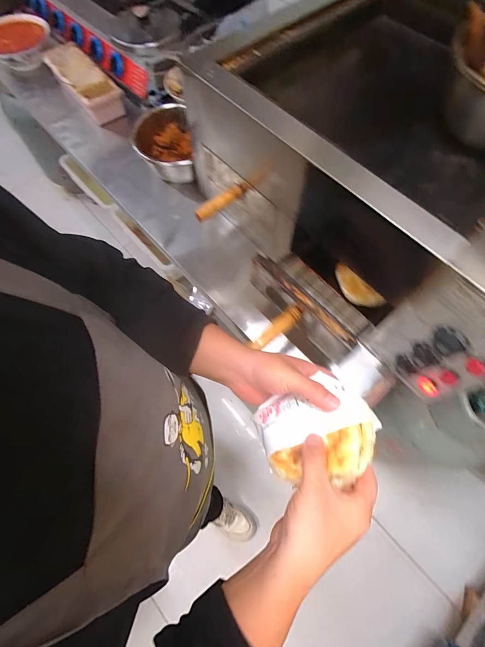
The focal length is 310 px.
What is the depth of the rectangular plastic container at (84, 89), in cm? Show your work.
Edge pixels: (56, 46), (120, 118)
Actual span ≈ 29.0 cm
Apparent span = sqrt((120 - 56)^2 + (118 - 46)^2) = 96 px
Depth = focal length * actual span / apparent span = 310 * 29.0 / 96 = 93.6 cm
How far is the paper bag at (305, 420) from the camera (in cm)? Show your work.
Edge pixels: (269, 465), (370, 408)
Actual span ≈ 13.5 cm
Apparent span = sqrt((370 - 269)^2 + (465 - 408)^2) = 116 px
Depth = focal length * actual span / apparent span = 310 * 13.5 / 116 = 36.1 cm
